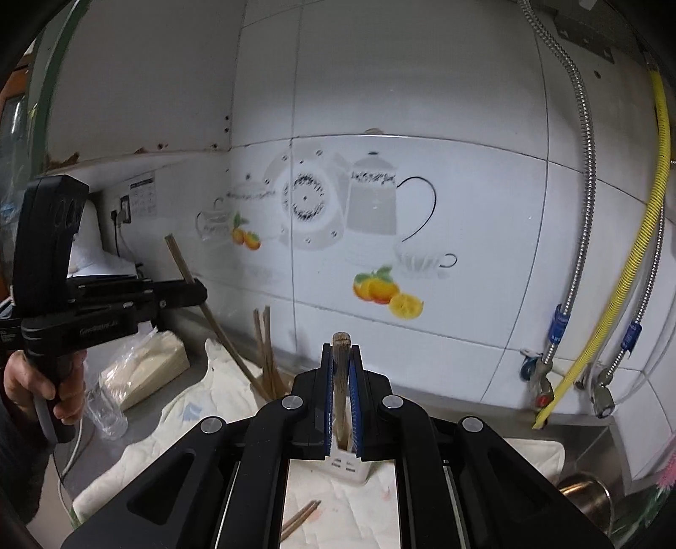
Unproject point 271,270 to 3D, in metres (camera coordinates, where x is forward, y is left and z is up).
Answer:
(0.411, 0.106, 0.027)

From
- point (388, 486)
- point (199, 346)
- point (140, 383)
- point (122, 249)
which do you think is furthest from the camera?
point (122, 249)

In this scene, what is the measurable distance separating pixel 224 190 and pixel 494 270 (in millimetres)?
427

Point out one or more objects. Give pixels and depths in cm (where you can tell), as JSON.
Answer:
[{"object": "steel cup", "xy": [587, 494]}, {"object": "white slotted utensil holder", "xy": [347, 467], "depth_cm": 30.2}, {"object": "white cloth", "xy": [163, 430], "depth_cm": 35.9}, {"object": "clear bottle", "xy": [106, 412]}, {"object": "plastic-wrapped packet", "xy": [144, 372], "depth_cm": 44.0}]

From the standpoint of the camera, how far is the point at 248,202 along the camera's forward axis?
0.381 m

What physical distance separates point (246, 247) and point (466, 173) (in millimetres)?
349

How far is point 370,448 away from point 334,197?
30.7cm

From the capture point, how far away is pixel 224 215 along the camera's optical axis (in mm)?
411

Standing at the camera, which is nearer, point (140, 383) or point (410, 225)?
point (410, 225)

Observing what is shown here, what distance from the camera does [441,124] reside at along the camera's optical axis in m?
0.236

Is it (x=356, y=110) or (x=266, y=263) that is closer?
(x=356, y=110)

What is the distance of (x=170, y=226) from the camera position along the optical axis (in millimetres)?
491

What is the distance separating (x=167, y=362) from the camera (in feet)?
1.605

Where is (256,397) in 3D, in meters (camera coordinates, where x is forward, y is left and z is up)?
(0.341, 0.118, -0.160)

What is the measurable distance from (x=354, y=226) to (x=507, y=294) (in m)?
0.216

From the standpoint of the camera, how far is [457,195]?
0.857ft

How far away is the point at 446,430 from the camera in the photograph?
0.067m

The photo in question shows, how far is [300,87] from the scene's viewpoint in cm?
27.9
